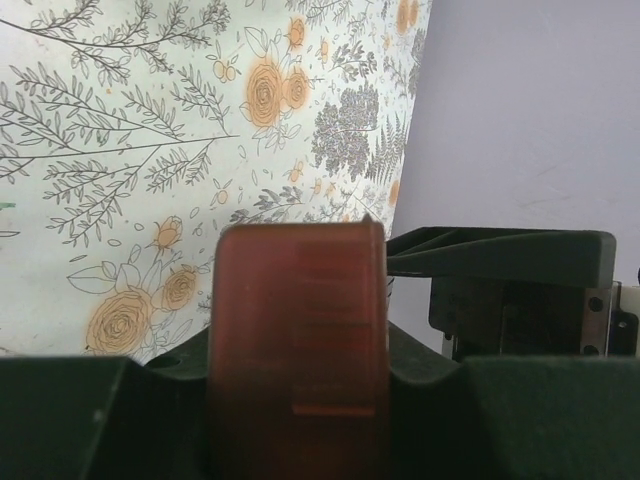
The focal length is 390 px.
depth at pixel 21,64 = 14 centimeters.
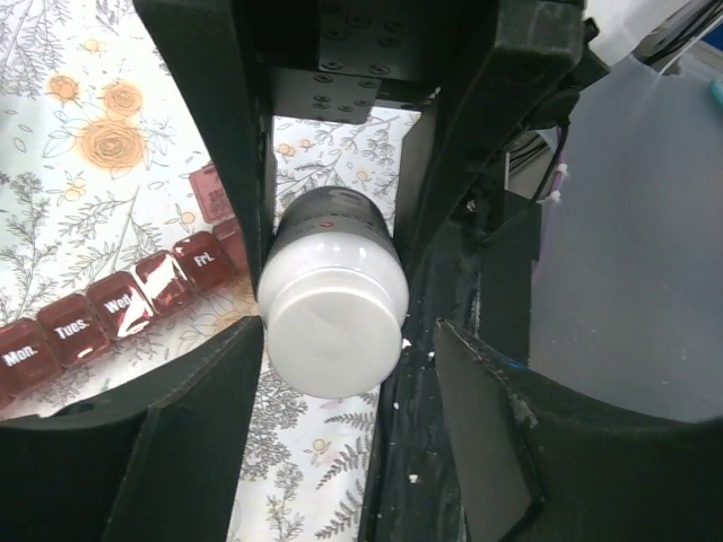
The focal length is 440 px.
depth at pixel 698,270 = 49 centimeters.
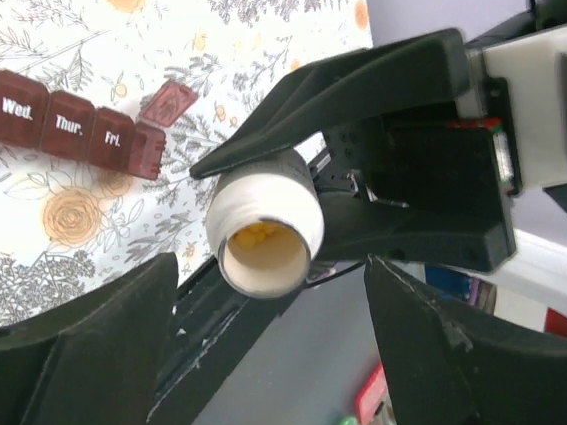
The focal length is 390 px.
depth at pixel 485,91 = 15 centimeters.
